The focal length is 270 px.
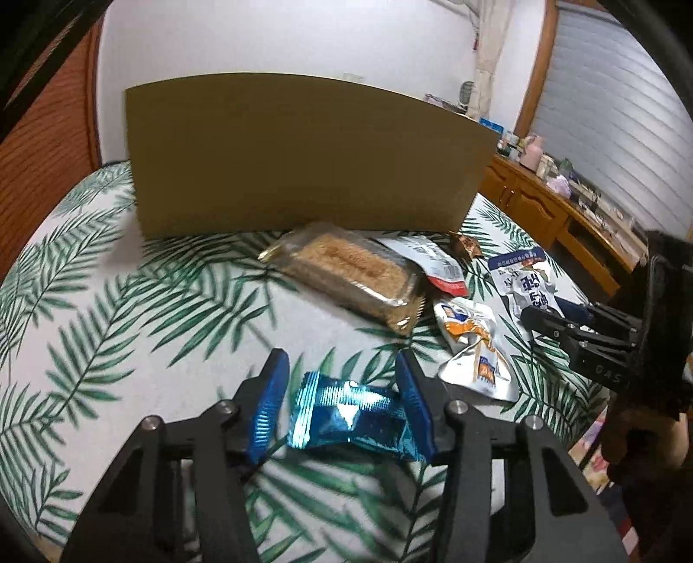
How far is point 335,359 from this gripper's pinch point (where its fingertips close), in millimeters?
8

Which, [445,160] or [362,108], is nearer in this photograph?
[362,108]

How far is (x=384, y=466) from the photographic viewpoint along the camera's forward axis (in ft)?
0.323

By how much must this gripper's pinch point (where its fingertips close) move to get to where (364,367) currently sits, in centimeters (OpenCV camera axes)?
(1.1, 0.7, 0.6)

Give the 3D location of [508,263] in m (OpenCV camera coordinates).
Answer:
(0.155, -0.023, 0.217)

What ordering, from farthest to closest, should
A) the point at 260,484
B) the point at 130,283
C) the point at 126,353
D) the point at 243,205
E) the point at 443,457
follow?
1. the point at 243,205
2. the point at 130,283
3. the point at 126,353
4. the point at 260,484
5. the point at 443,457

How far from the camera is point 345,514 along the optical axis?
0.079 meters

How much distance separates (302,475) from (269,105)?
0.197 m

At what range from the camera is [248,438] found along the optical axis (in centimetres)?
6.3

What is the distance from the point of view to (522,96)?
1232 millimetres

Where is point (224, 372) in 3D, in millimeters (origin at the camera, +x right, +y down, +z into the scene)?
(-59, 42, 117)

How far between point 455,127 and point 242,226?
18.9cm

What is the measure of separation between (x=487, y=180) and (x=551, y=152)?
2.057ft

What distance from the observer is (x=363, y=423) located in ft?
0.323

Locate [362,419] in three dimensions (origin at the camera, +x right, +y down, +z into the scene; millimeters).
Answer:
(8, 54, 99)

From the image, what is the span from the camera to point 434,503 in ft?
0.280

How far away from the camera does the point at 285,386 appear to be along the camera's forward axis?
109 millimetres

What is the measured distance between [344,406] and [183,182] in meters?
0.172

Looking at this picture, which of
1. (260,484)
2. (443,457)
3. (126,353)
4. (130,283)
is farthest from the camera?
(130,283)

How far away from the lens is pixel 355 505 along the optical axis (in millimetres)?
83

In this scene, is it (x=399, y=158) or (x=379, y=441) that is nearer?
(x=379, y=441)

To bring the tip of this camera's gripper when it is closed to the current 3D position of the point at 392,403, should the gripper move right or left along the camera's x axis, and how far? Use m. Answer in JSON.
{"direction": "right", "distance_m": 0.021}

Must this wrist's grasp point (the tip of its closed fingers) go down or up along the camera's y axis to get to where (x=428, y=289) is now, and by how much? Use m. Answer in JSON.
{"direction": "up", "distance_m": 0.034}

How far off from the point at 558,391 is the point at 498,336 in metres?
0.070

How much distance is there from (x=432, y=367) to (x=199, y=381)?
0.414ft

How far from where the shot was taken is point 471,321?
160 mm

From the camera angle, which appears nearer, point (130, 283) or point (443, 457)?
point (443, 457)
